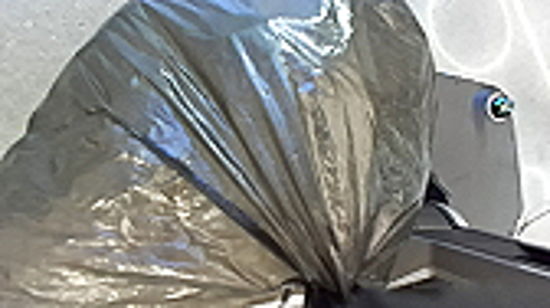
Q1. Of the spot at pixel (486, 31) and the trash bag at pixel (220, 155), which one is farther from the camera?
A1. spot at pixel (486, 31)

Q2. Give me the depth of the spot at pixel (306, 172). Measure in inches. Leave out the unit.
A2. 4.9

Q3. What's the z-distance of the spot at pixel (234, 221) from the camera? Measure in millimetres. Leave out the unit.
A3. 126

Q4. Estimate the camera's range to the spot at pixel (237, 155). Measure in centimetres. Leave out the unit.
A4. 12.9

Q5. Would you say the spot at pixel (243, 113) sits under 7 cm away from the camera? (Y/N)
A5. N

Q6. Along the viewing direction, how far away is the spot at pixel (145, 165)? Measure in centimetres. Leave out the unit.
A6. 13.2

